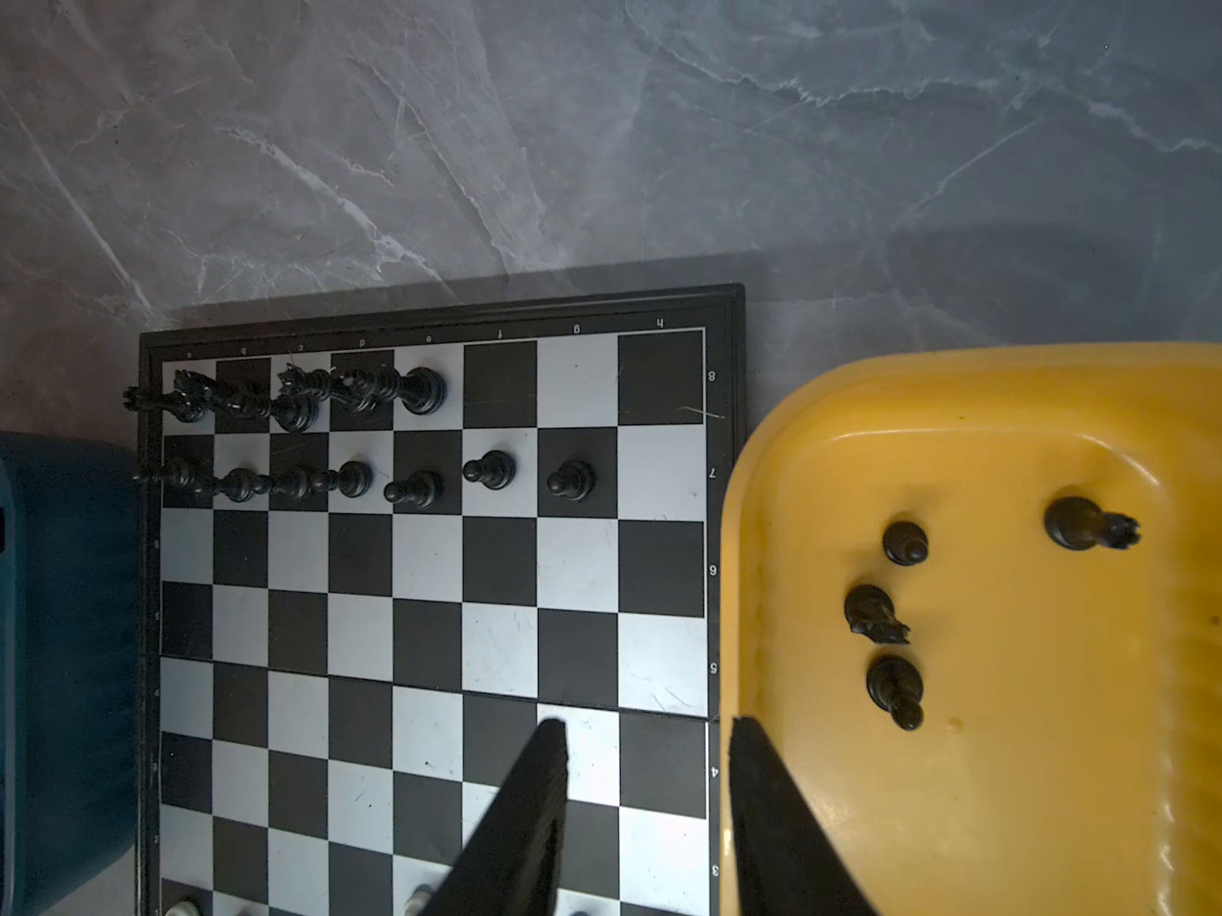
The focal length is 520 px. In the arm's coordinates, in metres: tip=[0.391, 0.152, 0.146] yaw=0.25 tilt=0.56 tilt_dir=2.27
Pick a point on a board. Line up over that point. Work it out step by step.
Board: at (367, 638)
Going straight down, the gripper lands at: (717, 596)
Gap right in the picture ≈ -0.159 m
Gap up in the picture ≈ -0.026 m
Picture right, in the arm's axes = (cos(yaw), sin(yaw)) = (cos(0.25), sin(0.25)) = (0.969, 0.247)
Picture up, in the arm's axes = (-sin(yaw), cos(yaw)) = (-0.247, 0.969)
Move = gap right × picture right + gap up × picture up = -0.159 × (0.969, 0.247) + (-0.026) × (-0.247, 0.969) = (-0.148, -0.064) m
New position = tip + move = (0.391, 0.152) + (-0.148, -0.064) = (0.243, 0.088) m
Length of the move = √((-0.148)² + (-0.064)²) = 0.161 m
Lined up to begin with (within 0.02 m)? 0.161 ≥ 0.02, so no
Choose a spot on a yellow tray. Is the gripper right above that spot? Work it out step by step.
Yellow tray: at (1150, 763)
Going straight down, the gripper lands at: (717, 596)
Gap right in the picture ≈ 0.148 m
Gap up in the picture ≈ -0.050 m
Picture right, in the arm's axes = (cos(yaw), sin(yaw)) = (cos(0.25), sin(0.25)) = (0.969, 0.247)
Picture up, in the arm's axes = (-sin(yaw), cos(yaw)) = (-0.247, 0.969)
Move = gap right × picture right + gap up × picture up = 0.148 × (0.969, 0.247) + (-0.050) × (-0.247, 0.969) = (0.156, -0.012) m
New position = tip + move = (0.391, 0.152) + (0.156, -0.012) = (0.547, 0.140) m
Length of the move = √(0.156² + (-0.012)²) = 0.156 m
Lined up (within 0.02 m)? 0.156 ≥ 0.02, so no
